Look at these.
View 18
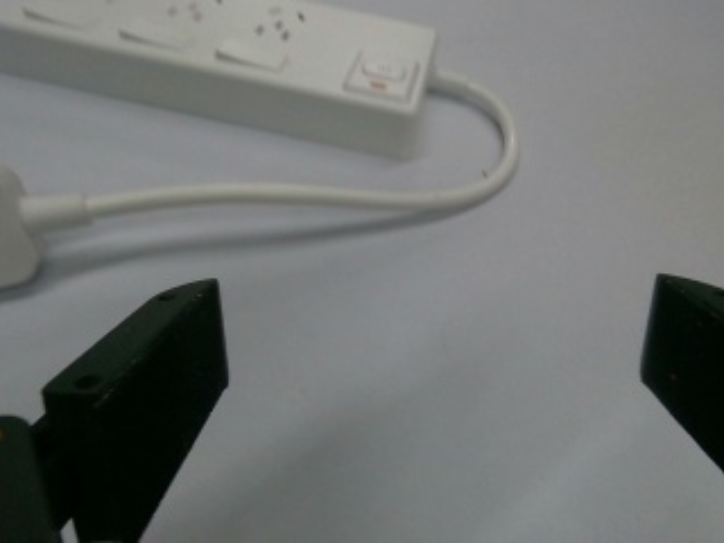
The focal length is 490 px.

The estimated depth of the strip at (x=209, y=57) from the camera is 8 inches.
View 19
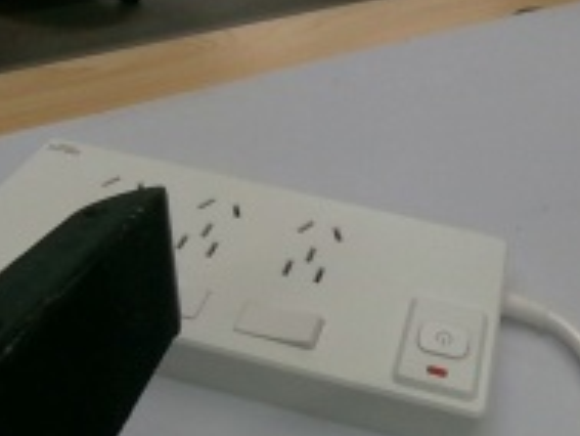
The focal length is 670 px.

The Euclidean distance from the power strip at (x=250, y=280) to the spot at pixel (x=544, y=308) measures 5 inches.
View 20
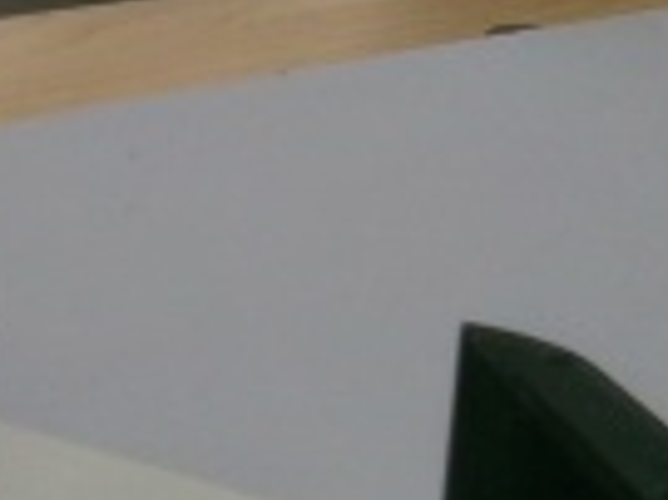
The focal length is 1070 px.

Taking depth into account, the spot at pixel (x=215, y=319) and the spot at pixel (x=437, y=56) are 7 inches apart.
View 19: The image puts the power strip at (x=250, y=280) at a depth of 10 inches.
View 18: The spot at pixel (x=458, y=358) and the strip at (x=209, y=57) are 6 inches apart.
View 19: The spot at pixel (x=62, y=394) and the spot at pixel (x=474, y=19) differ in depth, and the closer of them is the spot at pixel (x=62, y=394).
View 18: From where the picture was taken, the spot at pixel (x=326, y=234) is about 7 inches away.
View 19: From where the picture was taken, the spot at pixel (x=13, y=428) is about 3 inches away.
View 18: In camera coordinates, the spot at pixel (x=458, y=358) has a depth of 6 inches.
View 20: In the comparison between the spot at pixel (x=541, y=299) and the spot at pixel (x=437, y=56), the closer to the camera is the spot at pixel (x=541, y=299).
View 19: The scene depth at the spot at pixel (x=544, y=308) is 10 inches.
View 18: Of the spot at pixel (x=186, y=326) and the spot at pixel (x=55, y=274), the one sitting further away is the spot at pixel (x=55, y=274).
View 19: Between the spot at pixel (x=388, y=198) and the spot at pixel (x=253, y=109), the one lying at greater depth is the spot at pixel (x=253, y=109).
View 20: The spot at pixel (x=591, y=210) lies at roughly 13 inches from the camera.
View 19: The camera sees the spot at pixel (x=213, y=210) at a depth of 11 inches.
